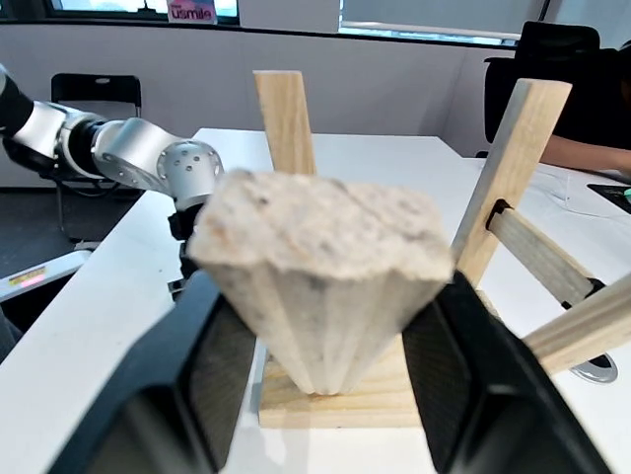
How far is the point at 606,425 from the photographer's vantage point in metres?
0.251

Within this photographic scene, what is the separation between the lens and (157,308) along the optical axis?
1.070 feet

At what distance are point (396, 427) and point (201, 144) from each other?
0.307m

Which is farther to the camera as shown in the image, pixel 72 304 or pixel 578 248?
pixel 578 248

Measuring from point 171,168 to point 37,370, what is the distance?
0.215m

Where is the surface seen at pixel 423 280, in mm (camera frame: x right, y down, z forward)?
(21, 6, 61)

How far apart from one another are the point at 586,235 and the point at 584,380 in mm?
335

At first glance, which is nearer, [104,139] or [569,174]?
[104,139]

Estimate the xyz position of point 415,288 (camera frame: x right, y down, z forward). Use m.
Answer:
(0.020, 0.008, 0.063)

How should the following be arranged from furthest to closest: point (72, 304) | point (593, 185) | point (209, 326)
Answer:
point (593, 185)
point (72, 304)
point (209, 326)

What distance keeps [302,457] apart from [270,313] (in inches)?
8.12

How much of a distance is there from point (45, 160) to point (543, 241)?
45.6 centimetres

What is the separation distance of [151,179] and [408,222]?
302 millimetres

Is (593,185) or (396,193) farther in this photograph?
(593,185)

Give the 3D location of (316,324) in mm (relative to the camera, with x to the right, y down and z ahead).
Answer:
(-1, 18, 73)

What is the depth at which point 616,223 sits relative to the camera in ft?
1.791

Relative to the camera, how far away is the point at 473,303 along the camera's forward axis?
0.066m

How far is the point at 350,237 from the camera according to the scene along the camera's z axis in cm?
6.2

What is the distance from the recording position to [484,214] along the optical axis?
23.1 cm

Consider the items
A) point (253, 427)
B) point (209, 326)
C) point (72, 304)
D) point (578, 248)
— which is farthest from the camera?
point (578, 248)

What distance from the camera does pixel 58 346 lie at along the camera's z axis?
0.283 metres

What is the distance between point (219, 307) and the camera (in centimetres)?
6.5

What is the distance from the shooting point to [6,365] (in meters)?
0.263
